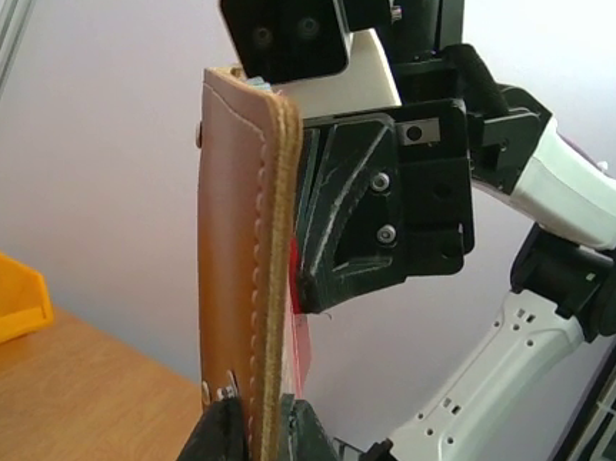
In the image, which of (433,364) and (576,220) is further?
(433,364)

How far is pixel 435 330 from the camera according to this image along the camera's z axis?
79.9cm

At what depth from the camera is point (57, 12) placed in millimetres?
834

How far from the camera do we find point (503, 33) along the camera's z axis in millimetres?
752

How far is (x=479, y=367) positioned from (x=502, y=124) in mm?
260

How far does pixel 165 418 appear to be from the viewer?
67.5 centimetres

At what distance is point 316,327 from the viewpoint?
81.8 cm

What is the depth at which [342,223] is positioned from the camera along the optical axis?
0.586 ft

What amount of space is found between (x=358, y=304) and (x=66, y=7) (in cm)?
63.3

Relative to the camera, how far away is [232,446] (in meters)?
0.075

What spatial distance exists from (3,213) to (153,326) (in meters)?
0.315

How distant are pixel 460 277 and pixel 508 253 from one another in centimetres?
6.9

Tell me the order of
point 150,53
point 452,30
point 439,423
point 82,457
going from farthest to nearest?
point 150,53, point 82,457, point 439,423, point 452,30

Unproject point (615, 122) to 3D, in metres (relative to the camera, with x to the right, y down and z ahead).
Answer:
(0.388, -0.138, 0.747)

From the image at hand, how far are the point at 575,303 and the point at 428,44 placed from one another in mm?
303

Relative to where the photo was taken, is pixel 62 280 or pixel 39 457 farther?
pixel 62 280

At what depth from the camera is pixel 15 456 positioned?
49.4cm

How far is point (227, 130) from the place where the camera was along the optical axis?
9.6 cm

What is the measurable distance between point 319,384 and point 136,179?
0.414 m

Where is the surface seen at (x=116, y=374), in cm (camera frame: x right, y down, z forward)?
(-25.4, 19.2, 72.0)

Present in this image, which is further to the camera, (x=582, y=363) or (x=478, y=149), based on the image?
(x=582, y=363)

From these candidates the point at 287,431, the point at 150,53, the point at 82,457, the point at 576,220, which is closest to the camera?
the point at 287,431

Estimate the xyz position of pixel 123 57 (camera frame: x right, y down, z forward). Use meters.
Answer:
(-0.280, -0.263, 0.828)
